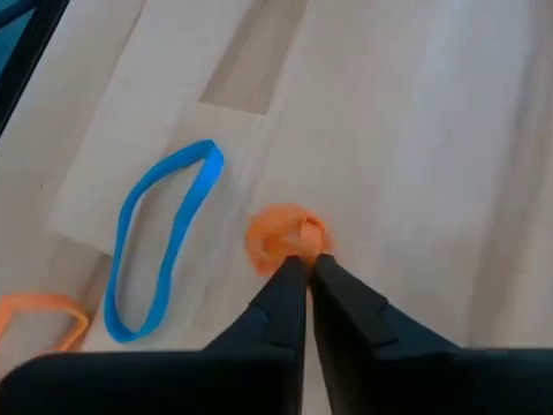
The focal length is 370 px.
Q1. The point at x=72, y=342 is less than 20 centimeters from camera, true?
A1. yes

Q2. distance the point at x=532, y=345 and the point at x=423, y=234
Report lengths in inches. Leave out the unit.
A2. 1.6

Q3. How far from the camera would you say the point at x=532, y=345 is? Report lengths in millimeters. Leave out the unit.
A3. 100

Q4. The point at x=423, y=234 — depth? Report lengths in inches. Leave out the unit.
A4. 4.6

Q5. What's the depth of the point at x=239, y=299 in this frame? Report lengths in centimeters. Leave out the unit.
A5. 12.6

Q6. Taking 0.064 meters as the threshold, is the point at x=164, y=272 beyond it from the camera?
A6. yes

